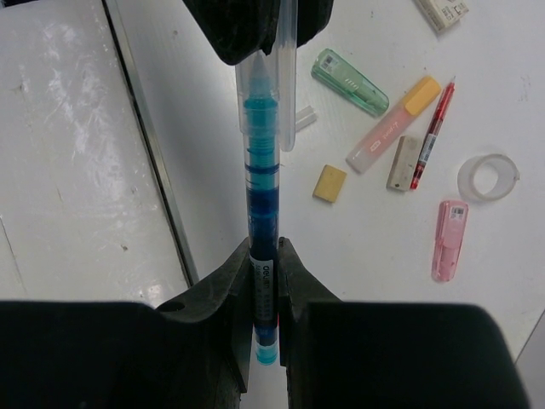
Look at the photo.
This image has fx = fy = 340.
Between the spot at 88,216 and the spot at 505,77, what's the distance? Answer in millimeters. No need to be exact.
445
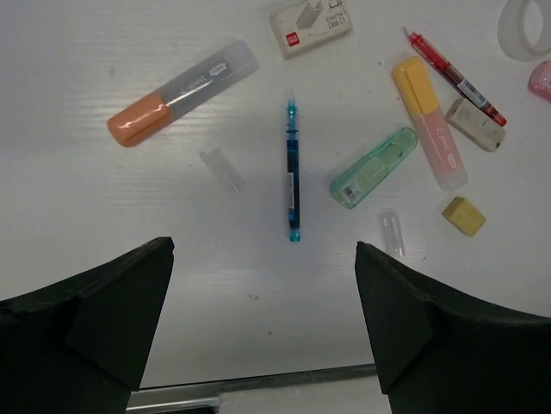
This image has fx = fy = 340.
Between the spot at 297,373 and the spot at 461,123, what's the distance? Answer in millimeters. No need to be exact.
270
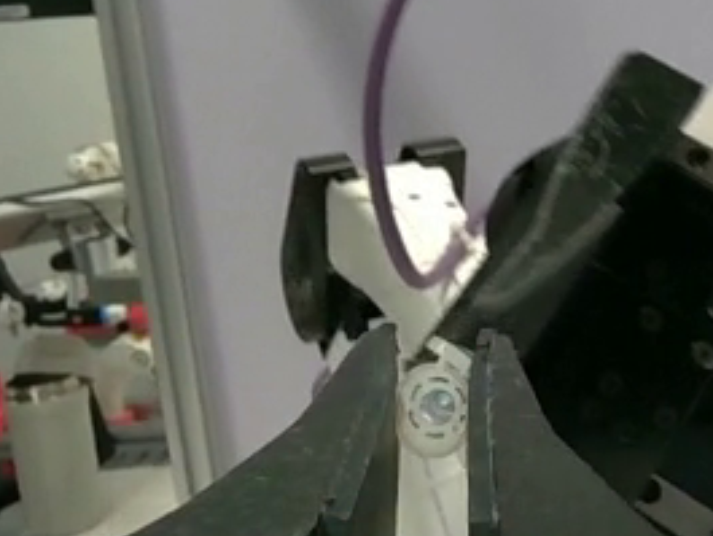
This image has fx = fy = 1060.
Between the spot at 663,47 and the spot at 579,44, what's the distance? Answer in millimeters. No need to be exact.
59
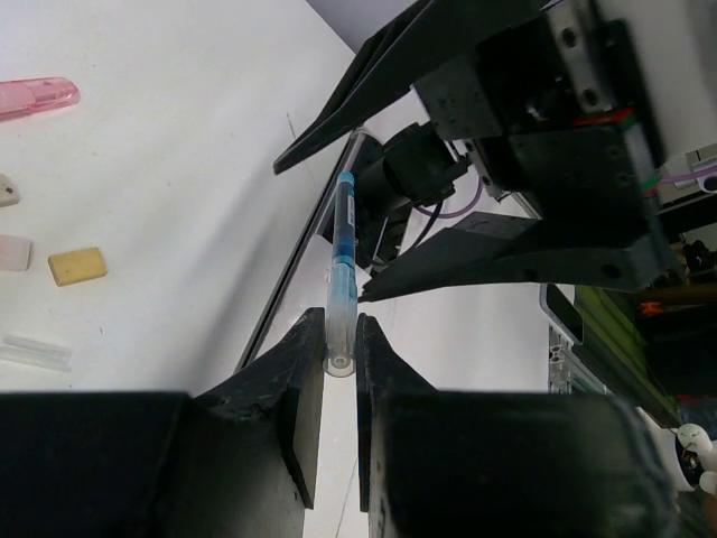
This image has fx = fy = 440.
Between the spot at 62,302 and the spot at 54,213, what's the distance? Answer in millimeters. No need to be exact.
70
